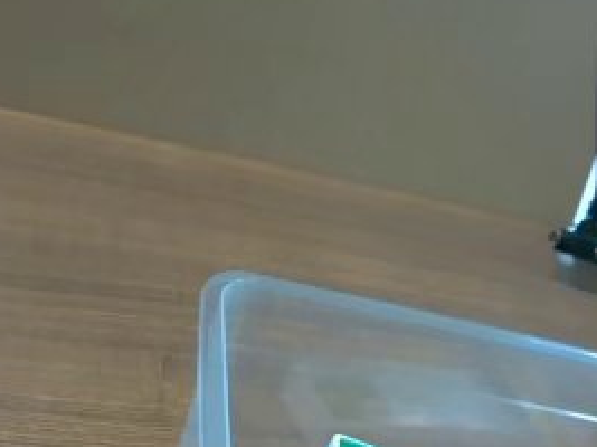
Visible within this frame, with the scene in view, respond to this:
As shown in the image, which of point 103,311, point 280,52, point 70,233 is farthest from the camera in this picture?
point 280,52

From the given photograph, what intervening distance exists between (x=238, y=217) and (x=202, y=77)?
12.6 cm

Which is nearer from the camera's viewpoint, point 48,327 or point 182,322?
point 48,327

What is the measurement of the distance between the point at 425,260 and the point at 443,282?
0.027m

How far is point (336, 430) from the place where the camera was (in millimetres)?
334

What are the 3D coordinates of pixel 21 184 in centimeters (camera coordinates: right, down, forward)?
(-18.8, -2.7, 47.9)

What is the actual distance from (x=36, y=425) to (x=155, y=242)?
18.0 cm

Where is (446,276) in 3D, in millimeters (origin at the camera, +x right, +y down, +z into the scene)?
(112, 40, 569)

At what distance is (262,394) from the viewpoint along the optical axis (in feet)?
1.042

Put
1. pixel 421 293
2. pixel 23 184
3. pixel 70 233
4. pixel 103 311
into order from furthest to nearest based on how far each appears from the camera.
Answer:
pixel 421 293, pixel 23 184, pixel 70 233, pixel 103 311

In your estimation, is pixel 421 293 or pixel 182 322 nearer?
pixel 182 322

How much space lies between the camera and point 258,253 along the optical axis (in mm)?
504

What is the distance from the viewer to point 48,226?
44.5 centimetres

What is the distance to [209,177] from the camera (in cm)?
57.8

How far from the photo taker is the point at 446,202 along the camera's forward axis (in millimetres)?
698

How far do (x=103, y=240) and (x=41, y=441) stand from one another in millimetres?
172

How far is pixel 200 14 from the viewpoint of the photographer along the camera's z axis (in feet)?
1.818

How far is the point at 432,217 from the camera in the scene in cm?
65.8

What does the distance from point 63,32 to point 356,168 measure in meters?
0.275

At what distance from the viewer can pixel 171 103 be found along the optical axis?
0.589 metres

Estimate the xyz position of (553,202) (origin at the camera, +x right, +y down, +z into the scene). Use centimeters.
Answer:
(24.5, -2.1, 72.1)

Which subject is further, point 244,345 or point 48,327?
point 48,327

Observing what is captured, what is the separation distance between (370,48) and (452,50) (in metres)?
0.071
